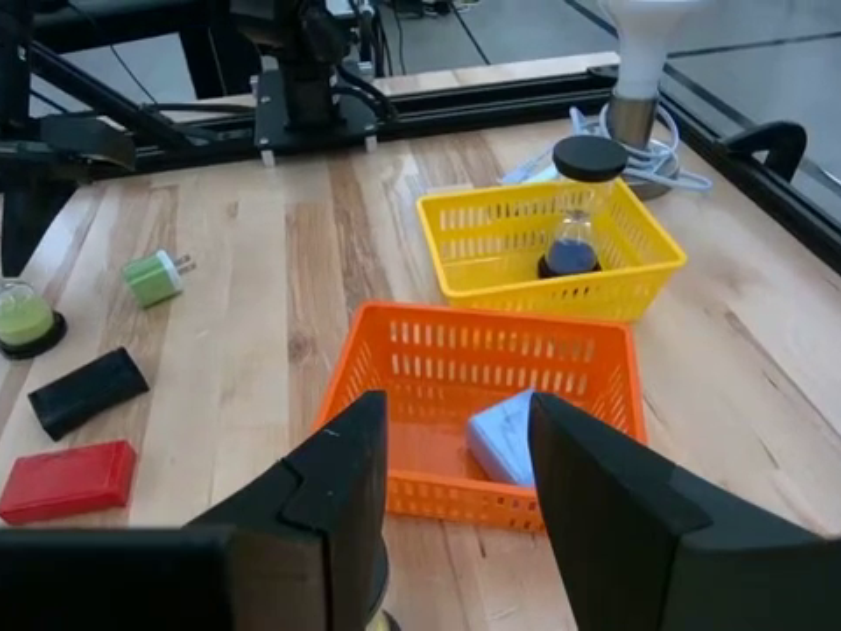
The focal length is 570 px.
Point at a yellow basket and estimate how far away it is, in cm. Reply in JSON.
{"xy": [487, 225], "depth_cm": 43.2}
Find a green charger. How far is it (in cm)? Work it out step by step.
Location: (153, 272)
Edge pixels: (151, 255), (169, 298)
Apparent span = √((169 − 151)² + (298 − 255)²) = 47 px
True span ≈ 3.5 cm
Depth = focal length × true span / apparent span = 570 × 3.5 / 47 = 42.4 cm
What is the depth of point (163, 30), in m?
0.945
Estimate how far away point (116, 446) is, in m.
0.319
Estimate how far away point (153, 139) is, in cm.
57.6
